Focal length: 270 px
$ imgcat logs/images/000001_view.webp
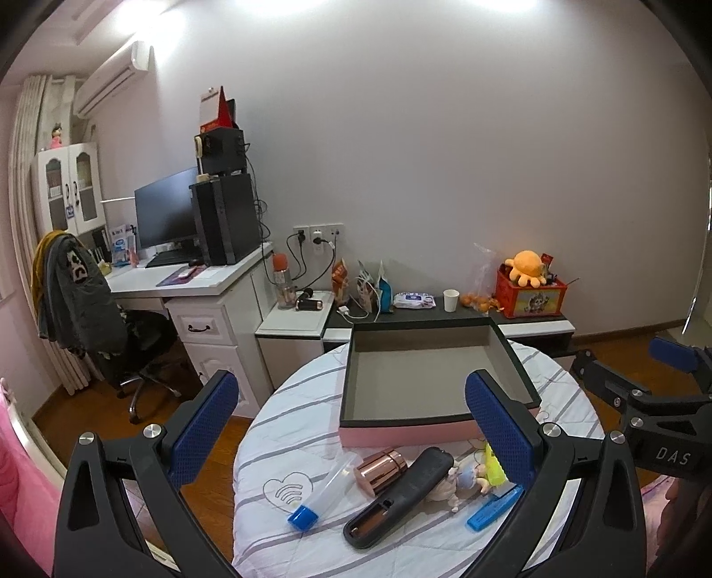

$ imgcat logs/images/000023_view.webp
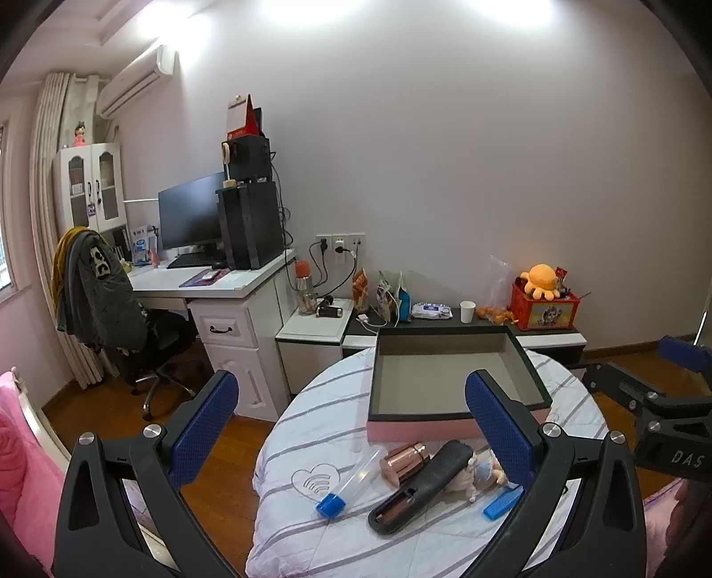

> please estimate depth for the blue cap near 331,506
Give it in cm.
The blue cap near 331,506 sits about 24 cm away.
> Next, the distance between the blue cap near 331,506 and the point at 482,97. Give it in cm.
Close to 150 cm.
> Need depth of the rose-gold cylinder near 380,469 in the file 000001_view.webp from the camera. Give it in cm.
The rose-gold cylinder near 380,469 in the file 000001_view.webp sits about 26 cm away.
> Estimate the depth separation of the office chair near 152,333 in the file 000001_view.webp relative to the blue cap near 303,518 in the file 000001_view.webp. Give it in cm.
My estimate is 95 cm.
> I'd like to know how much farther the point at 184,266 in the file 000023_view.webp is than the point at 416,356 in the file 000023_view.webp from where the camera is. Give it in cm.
Roughly 77 cm farther from the camera.
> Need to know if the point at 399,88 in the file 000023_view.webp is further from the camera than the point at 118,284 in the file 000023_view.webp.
yes
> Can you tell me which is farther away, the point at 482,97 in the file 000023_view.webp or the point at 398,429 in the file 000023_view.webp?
The more distant is the point at 482,97 in the file 000023_view.webp.
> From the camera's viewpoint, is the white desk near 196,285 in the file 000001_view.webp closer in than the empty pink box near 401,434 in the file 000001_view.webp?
no
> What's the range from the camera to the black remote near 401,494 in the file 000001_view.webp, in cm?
Roughly 23 cm.
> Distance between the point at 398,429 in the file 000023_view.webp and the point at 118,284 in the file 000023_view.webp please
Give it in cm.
They're about 115 cm apart.
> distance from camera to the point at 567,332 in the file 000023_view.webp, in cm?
100 cm, roughly.
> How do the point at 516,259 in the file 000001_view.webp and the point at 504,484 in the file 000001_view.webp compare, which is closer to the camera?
That's the point at 504,484 in the file 000001_view.webp.
